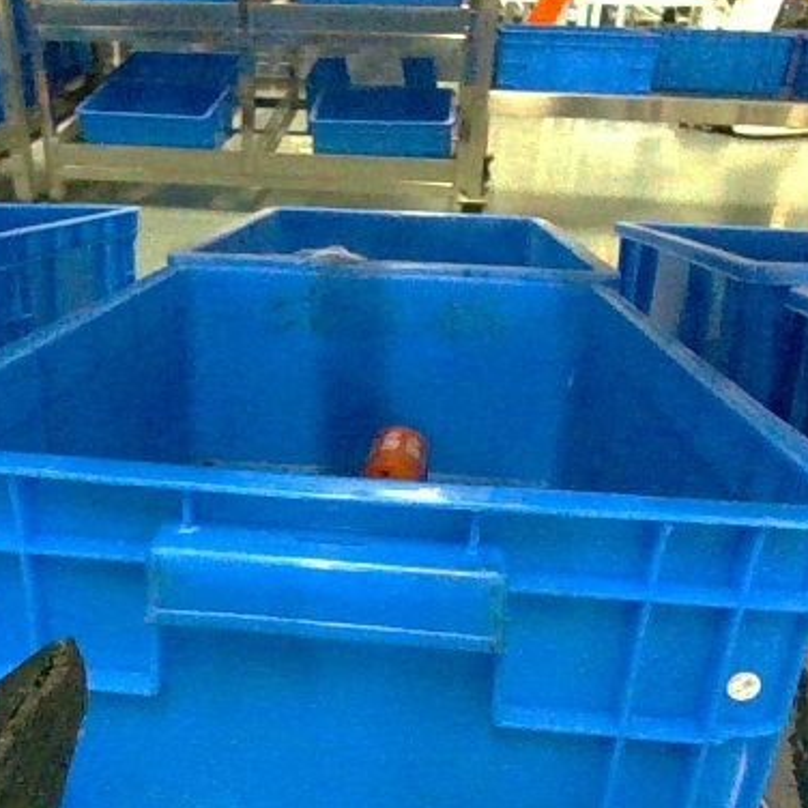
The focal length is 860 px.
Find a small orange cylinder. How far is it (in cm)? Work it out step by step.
Pixel: (398, 452)
Endpoints: (369, 451), (425, 454)
Size in pixels = sqrt((425 - 369)**2 + (454 - 451)**2) = 56 px
True size ~ 4.2 cm
Distance = focal length * true size / size in pixels = 860 * 4.2 / 56 = 64.5 cm
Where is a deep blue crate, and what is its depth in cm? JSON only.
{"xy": [710, 284], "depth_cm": 75.3}
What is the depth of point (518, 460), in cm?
68.3
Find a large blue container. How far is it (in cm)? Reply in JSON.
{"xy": [570, 622], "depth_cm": 26.5}
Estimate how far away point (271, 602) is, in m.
0.256
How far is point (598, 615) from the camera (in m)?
0.263
